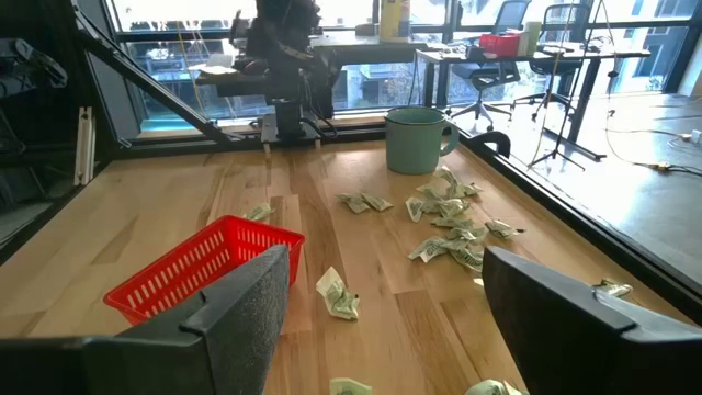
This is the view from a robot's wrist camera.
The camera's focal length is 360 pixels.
Work out which of pixel (590, 111) and pixel (403, 255) is closer to the camera.
A. pixel (590, 111)
B. pixel (403, 255)
Answer: B. pixel (403, 255)
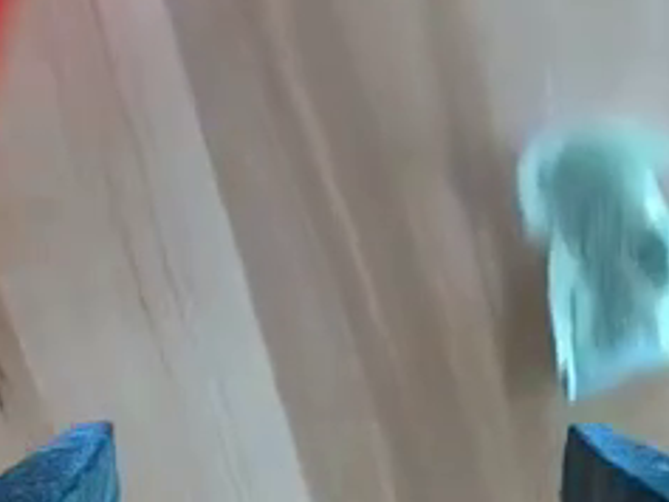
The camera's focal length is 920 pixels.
Work out which of pixel (86, 480) and pixel (331, 60) is closer to the camera.
A. pixel (331, 60)
B. pixel (86, 480)
Answer: B. pixel (86, 480)
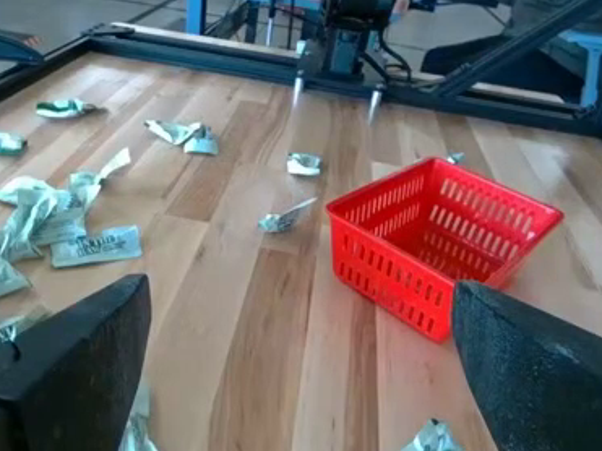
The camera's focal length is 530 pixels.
Work out which of pixel (404, 323) and pixel (338, 93) is closer to the camera.
A. pixel (338, 93)
B. pixel (404, 323)
Answer: B. pixel (404, 323)
